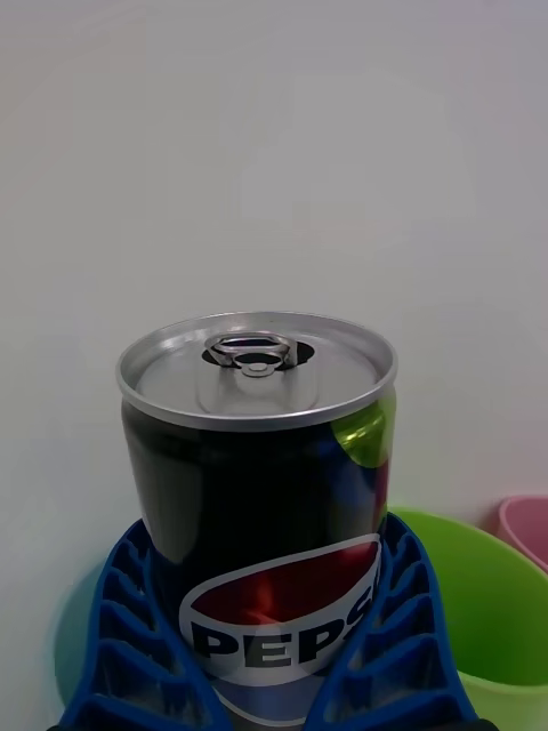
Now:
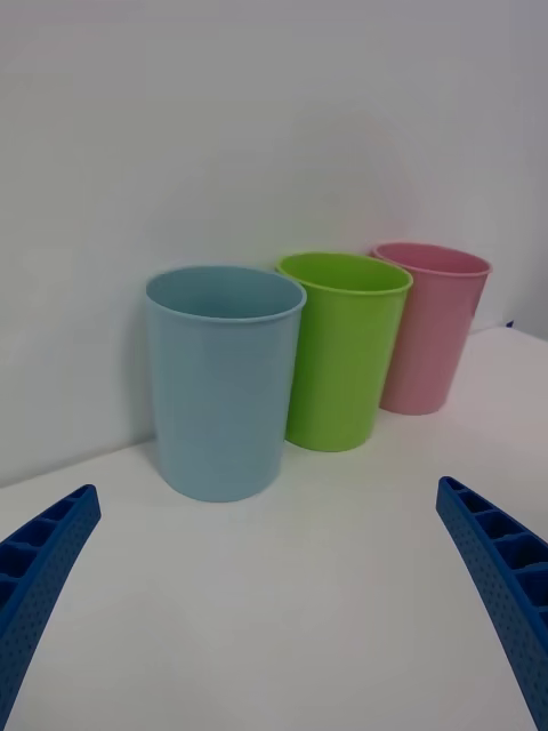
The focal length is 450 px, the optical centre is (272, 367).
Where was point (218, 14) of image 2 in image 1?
[293, 175]
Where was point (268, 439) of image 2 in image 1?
out of view
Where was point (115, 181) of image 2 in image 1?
[78, 396]
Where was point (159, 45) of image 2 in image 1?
[187, 209]
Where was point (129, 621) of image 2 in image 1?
out of view
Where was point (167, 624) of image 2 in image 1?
out of view
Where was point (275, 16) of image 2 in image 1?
[385, 184]
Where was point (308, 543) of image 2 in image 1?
out of view
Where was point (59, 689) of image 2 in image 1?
out of view
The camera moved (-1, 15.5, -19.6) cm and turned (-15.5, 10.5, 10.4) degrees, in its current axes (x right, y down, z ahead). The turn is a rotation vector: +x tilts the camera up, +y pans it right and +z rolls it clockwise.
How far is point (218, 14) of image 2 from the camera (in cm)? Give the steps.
Same point in image 1: (293, 175)
Lens distortion: small
Corrected for the turn = (293, 175) rotated by (15.5, -10.5, -10.4) degrees = (152, 10)
Shift in x = 152 - 218 = -66 px
Pixels from centre = 152 - 272 = -120 px
Depth = (focal length * move right - pixels from centre * move ahead) / shift = (450 * (-1) - (-120) * (-19.6)) / (-66) = (-450 - 2352) / (-66) = -2802 / (-66) = 42.5 cm
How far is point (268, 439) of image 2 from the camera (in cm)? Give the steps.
Same point in image 1: out of view, so can't triangulate
Depth by eye ~ 48.6 cm
